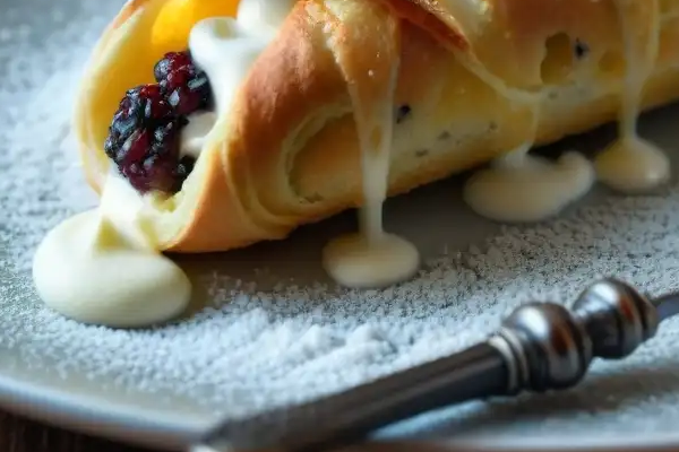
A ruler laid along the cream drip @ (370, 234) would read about 3.2cm.
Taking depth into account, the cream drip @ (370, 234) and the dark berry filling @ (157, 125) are 3.4cm apart.
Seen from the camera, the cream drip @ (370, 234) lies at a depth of 32.8cm.
